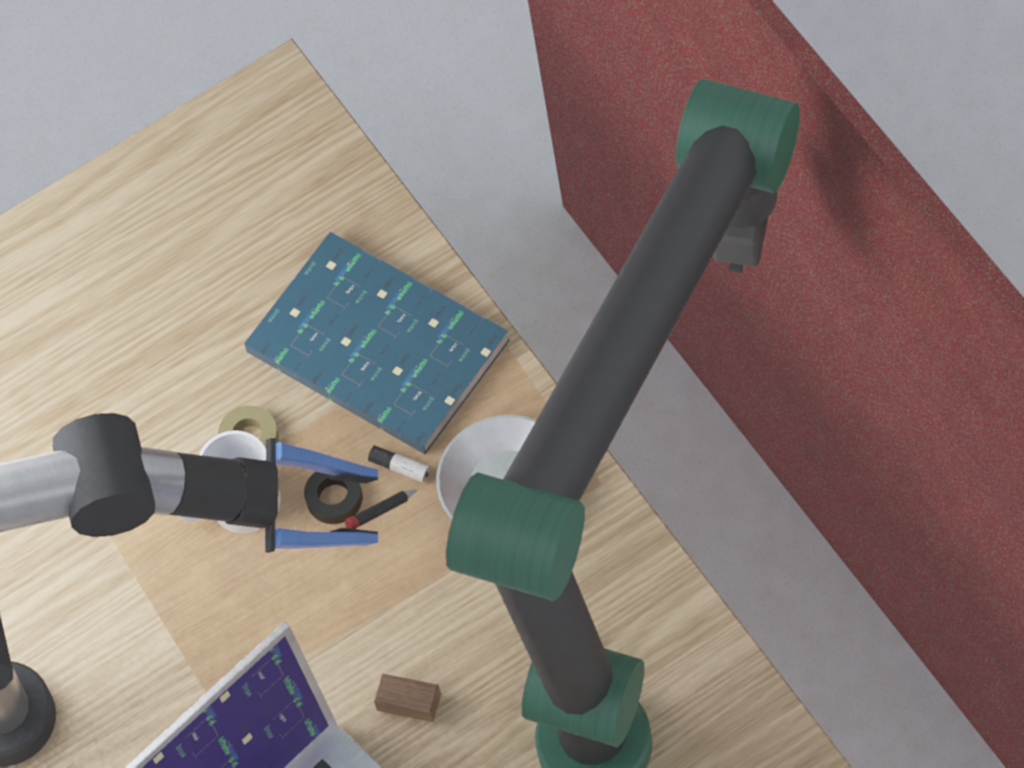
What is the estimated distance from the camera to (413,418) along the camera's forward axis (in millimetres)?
4340

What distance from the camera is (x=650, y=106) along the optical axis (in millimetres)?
4626

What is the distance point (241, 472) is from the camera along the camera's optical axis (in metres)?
3.935

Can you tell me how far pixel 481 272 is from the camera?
17.235ft

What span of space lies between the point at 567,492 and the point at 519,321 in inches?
63.81

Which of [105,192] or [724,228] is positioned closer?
[724,228]

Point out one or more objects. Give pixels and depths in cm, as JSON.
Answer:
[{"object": "marker", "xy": [379, 509], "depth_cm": 404.5}, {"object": "block", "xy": [407, 697], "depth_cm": 418.8}]

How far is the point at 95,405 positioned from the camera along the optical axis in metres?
4.408

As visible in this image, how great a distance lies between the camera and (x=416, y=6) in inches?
214.47

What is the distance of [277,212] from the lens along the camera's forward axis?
177.03 inches

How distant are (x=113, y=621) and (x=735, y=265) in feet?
2.469

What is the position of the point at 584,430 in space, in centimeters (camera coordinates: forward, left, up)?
(364.4, -6.4, -4.1)

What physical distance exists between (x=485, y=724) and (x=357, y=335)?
466mm

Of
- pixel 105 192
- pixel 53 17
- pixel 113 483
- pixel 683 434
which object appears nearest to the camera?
pixel 113 483

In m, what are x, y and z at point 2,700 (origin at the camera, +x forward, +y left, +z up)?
(4.143, 0.514, -0.319)

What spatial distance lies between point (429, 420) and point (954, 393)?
1.828 feet

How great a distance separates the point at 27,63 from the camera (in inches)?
215.16

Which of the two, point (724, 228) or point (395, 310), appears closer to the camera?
point (724, 228)
